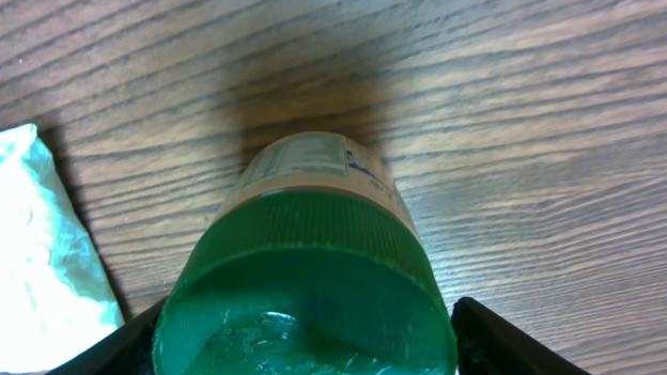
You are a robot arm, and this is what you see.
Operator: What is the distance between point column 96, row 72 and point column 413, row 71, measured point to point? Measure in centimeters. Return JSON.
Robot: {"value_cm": 12.1}
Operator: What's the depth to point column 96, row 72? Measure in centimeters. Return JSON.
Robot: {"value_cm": 13.0}
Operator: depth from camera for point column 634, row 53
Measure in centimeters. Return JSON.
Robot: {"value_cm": 12.9}
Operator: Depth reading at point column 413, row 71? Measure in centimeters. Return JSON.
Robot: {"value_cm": 13.1}
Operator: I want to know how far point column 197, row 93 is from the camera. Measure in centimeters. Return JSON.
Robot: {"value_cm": 13.4}
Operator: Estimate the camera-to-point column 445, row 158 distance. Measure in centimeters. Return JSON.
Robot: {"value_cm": 14.4}
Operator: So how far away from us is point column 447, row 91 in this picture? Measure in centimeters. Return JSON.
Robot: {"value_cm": 13.4}
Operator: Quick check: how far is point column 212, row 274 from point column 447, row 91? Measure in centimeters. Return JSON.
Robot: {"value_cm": 11.0}
